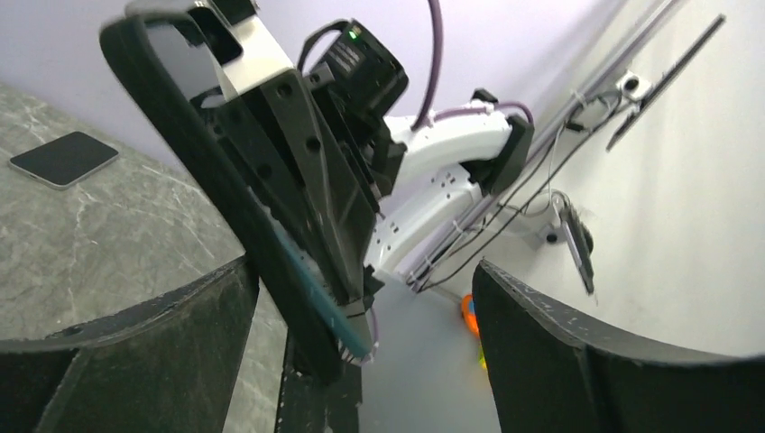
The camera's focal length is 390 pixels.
Relative to where the hand is now, is the phone at [271, 244] left or right?
left
If I'm looking through this camera, how far away is the phone at [271, 244] (inches)?
approximately 4.9 inches
